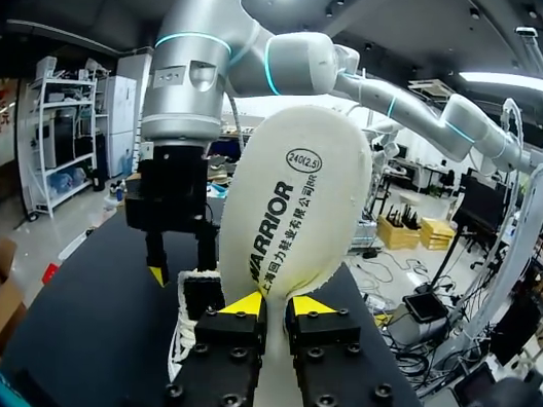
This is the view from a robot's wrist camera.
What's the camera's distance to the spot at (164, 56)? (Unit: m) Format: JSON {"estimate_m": 0.169}
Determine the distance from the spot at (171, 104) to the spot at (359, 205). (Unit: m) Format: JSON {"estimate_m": 0.193}
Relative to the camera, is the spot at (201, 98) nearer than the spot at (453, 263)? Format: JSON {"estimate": true}
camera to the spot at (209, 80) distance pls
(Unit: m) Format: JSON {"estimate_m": 0.196}
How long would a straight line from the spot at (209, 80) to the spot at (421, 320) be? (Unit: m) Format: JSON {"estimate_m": 1.169}
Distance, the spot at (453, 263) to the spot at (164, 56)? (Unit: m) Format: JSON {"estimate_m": 2.894}
